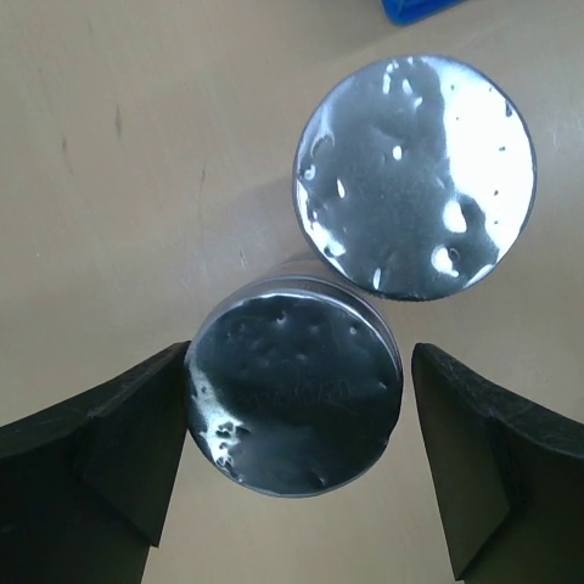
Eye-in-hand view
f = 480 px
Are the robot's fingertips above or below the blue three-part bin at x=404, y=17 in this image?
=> below
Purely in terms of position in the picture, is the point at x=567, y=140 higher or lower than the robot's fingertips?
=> higher
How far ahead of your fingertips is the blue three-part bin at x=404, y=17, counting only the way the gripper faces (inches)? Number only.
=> 6.9
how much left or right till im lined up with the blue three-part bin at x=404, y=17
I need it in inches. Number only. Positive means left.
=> -1.9
